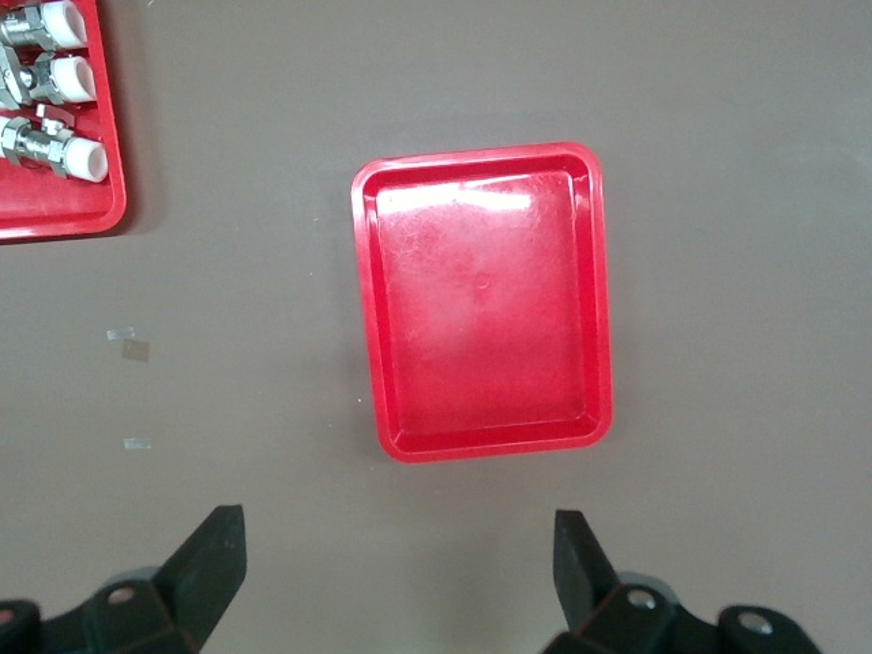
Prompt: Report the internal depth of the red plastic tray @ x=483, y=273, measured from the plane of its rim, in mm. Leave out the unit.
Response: 29

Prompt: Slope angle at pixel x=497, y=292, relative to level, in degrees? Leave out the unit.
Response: 0

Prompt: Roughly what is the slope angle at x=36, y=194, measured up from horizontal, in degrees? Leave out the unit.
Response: 1

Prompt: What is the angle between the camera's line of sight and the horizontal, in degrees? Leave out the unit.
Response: 82

